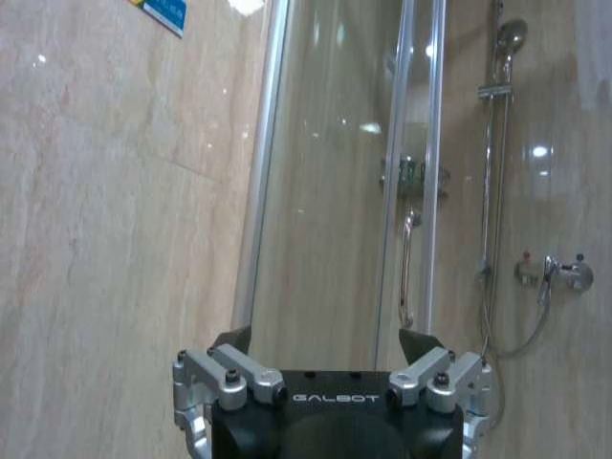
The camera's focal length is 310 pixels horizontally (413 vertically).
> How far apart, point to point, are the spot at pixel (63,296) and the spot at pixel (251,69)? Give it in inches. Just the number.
22.4
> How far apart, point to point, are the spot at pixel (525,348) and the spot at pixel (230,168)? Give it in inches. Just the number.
42.5
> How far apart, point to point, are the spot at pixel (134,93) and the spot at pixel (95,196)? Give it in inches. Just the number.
6.7
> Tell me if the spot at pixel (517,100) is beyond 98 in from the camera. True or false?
False
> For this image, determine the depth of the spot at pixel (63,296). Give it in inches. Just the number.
21.0
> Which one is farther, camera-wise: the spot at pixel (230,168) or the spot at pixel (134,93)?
spot at pixel (230,168)
